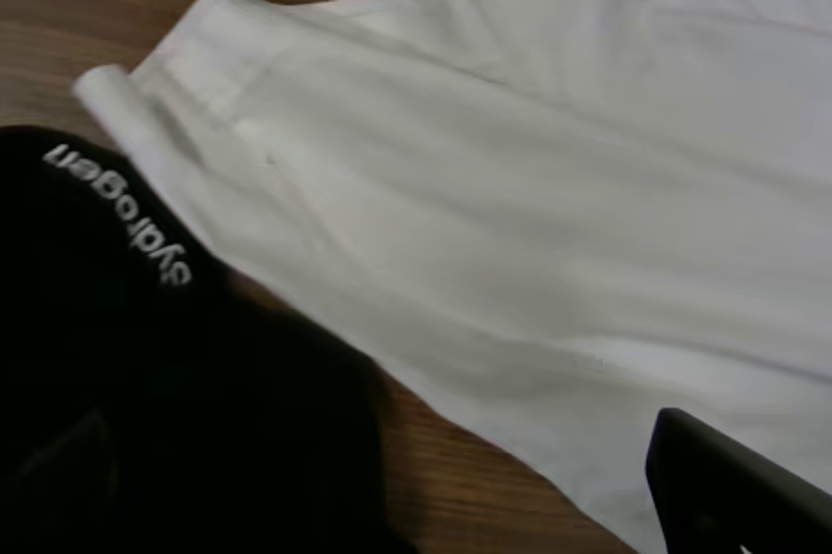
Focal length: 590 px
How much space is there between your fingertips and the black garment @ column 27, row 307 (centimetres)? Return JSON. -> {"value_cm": 13.3}
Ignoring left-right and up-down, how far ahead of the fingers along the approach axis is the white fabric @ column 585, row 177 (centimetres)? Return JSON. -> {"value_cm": 14.2}
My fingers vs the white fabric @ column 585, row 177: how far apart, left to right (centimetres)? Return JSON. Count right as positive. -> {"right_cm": 7.7}
